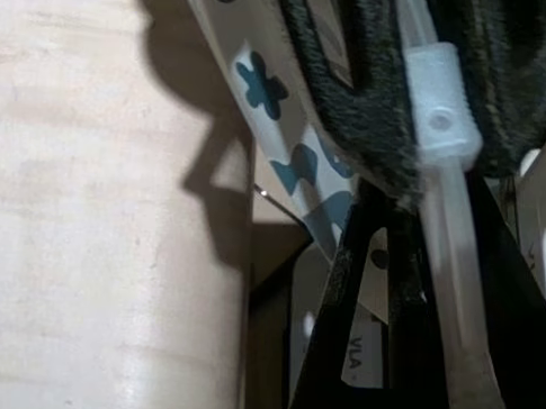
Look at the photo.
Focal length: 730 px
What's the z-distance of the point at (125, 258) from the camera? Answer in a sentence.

In this image, the depth of the point at (125, 258) is roughly 0.30 meters.

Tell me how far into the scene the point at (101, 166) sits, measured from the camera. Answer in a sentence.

Along the camera's viewing axis, the point at (101, 166) is 0.32 meters out.

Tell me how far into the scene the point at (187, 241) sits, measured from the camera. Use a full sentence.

The distance between the camera and the point at (187, 241) comes out to 0.31 meters.

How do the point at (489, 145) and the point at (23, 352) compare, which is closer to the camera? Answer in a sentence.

Looking at the point at (489, 145) and the point at (23, 352), the camera sits closer to the point at (489, 145).

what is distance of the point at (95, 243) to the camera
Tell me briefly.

The point at (95, 243) is at a depth of 0.31 meters.

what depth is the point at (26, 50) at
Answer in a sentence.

The point at (26, 50) has a depth from the camera of 0.33 meters.

